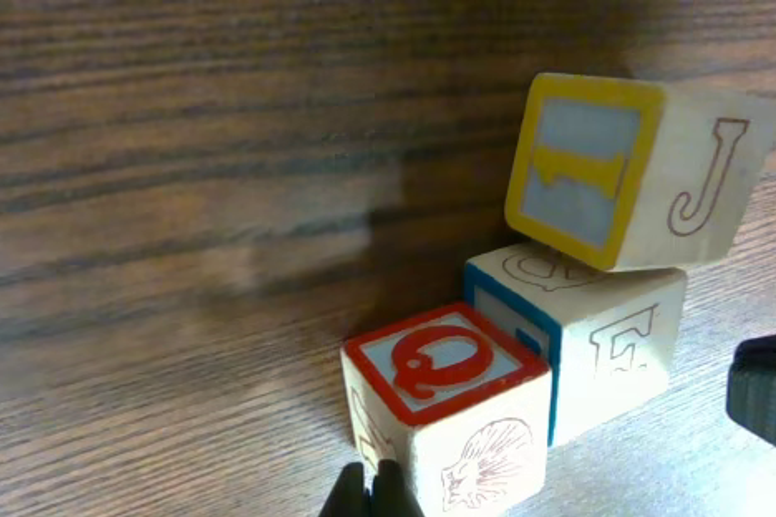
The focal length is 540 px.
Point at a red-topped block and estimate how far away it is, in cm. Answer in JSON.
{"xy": [446, 381], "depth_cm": 9.4}
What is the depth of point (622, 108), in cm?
8.6
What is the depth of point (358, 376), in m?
0.101
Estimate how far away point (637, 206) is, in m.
0.086
